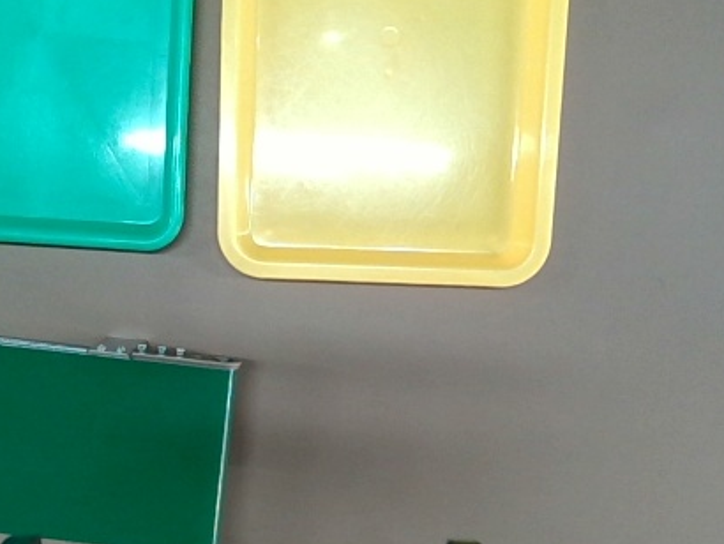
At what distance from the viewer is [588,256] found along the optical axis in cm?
59.4

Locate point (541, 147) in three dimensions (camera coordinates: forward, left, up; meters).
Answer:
(0.567, -0.141, 0.099)

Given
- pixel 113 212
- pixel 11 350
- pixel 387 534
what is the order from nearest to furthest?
pixel 11 350, pixel 113 212, pixel 387 534

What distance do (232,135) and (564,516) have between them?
43.3 centimetres

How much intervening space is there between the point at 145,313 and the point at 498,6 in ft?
1.261

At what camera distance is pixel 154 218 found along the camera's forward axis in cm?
55.8

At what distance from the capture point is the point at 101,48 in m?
0.548

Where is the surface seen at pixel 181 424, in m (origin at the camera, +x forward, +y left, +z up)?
(0.504, 0.138, -0.116)

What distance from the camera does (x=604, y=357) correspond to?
600mm

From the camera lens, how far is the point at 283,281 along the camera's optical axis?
1.880ft

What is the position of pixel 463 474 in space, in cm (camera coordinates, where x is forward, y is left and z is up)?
(59.7, -8.8, -17.7)

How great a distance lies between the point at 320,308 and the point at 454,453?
17.2 cm

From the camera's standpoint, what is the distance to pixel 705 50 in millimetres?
591

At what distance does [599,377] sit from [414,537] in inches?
8.37

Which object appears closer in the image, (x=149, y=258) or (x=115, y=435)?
(x=115, y=435)

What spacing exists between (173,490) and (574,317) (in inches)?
14.14

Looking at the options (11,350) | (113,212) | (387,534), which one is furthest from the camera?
(387,534)

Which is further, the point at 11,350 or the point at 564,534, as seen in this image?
the point at 564,534

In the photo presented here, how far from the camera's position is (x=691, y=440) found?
611 millimetres

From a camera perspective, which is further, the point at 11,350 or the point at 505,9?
the point at 505,9

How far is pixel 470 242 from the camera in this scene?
0.582m

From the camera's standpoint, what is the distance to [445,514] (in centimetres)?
59.8
